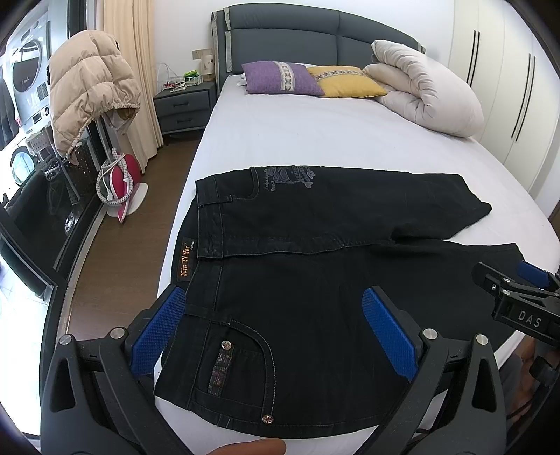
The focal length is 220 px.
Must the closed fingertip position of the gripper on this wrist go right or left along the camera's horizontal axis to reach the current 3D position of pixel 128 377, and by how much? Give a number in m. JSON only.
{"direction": "left", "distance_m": 0.045}

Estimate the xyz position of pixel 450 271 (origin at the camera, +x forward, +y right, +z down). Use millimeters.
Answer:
(263, 285, 77)

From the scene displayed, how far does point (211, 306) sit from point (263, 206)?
18.2 cm

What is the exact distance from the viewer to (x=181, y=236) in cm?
28.6

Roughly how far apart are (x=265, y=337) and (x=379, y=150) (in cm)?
59.6

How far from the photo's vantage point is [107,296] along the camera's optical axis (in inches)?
31.06

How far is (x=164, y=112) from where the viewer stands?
1453 mm

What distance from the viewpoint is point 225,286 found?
24.3 centimetres

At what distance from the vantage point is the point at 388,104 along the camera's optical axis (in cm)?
99.4

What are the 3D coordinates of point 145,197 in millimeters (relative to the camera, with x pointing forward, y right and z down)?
(1244, -868, -177)

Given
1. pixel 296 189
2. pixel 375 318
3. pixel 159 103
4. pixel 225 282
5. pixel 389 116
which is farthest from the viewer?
pixel 159 103

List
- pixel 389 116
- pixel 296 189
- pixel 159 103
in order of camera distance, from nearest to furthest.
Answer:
1. pixel 296 189
2. pixel 389 116
3. pixel 159 103

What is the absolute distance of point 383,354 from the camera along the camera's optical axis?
189mm

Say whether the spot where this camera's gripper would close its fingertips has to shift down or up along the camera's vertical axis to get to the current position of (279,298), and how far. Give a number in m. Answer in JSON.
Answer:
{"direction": "down", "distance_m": 0.050}

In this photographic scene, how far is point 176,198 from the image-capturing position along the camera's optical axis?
1245 mm

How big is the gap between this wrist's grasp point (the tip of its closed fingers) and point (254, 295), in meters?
0.120

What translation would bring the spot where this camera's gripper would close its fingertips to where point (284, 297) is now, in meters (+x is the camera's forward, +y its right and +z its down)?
(0.110, 0.009, 0.049)

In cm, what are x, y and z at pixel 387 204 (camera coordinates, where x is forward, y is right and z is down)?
(37.0, 21.1, -3.8)

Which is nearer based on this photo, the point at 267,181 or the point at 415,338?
the point at 415,338

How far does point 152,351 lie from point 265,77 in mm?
1237

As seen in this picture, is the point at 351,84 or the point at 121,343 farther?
the point at 351,84

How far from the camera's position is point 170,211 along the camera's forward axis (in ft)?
3.836

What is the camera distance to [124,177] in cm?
100.3

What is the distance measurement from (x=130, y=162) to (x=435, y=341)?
1.453 metres

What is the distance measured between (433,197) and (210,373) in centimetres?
52.6

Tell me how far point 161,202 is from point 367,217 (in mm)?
1252

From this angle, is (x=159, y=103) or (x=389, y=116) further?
(x=159, y=103)
